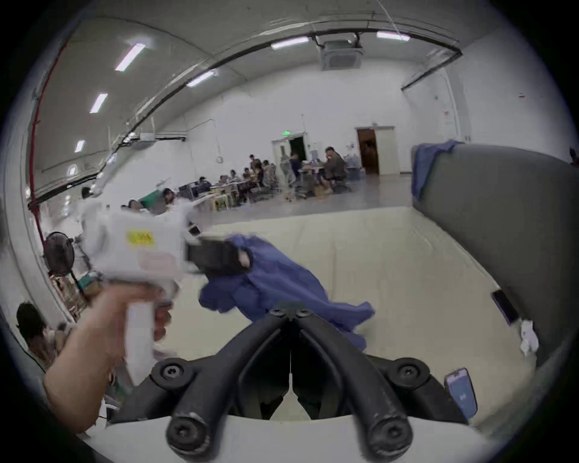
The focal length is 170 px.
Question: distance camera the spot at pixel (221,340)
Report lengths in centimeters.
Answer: It's about 45 centimetres away.

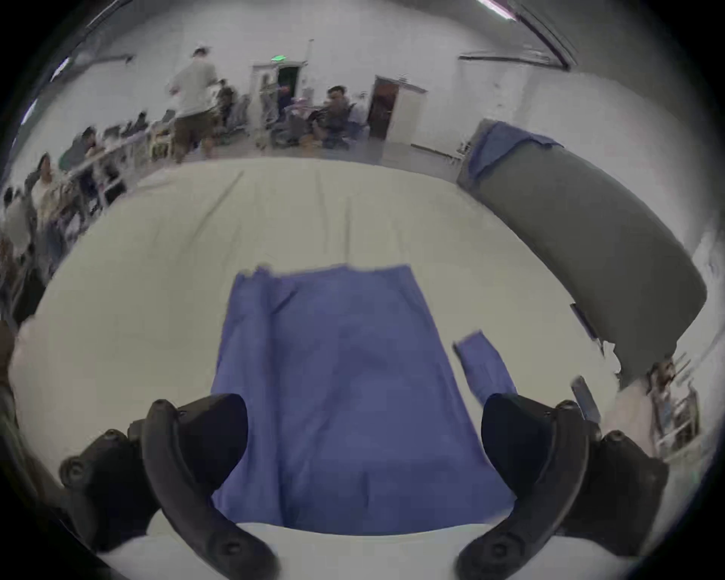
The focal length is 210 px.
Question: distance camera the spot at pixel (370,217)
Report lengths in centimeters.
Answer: It's about 62 centimetres away.

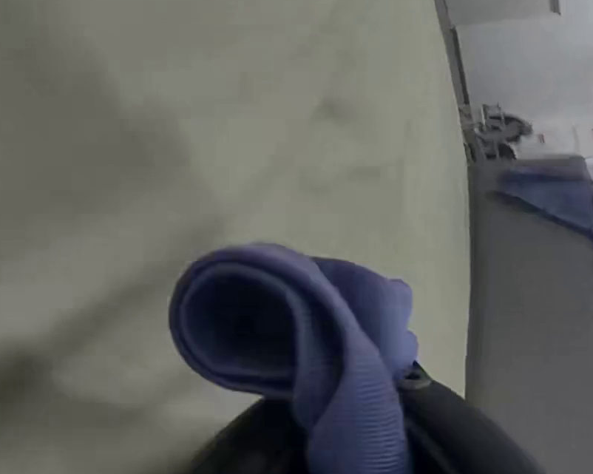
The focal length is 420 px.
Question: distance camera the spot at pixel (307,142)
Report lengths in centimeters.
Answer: It's about 32 centimetres away.

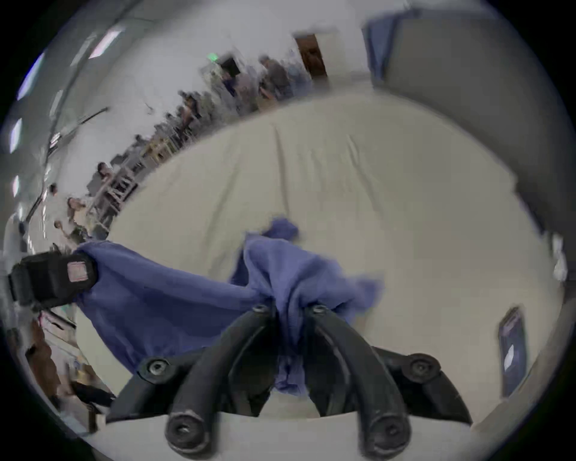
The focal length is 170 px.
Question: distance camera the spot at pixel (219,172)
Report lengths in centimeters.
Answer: It's about 56 centimetres away.

